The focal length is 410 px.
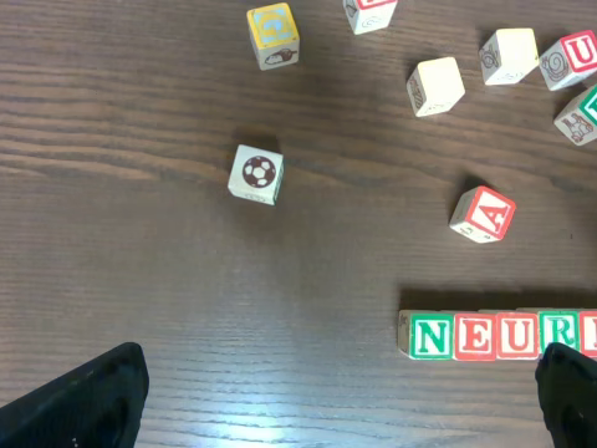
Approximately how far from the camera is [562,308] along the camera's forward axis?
0.29 m

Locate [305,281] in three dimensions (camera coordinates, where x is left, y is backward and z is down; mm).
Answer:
(-5, -289, 41)

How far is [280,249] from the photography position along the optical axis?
292mm

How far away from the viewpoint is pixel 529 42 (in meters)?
0.28

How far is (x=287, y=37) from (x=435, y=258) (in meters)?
0.19

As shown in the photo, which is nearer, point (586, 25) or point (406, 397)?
point (406, 397)

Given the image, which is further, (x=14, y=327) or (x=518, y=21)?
(x=518, y=21)

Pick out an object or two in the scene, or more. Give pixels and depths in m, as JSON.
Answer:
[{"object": "cube", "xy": [483, 214], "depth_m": 0.267}]

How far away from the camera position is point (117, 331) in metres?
0.28

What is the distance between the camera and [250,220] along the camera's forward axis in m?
0.29

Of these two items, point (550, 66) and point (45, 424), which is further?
point (550, 66)

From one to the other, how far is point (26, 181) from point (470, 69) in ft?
1.11

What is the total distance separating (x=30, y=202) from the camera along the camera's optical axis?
293mm

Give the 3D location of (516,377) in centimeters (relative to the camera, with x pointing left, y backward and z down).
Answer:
(-16.1, -28.2, 11.4)

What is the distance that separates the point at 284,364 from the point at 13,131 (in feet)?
0.82

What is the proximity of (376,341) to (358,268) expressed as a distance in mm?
54

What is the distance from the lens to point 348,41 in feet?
1.03

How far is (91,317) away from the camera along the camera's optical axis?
11.16 inches
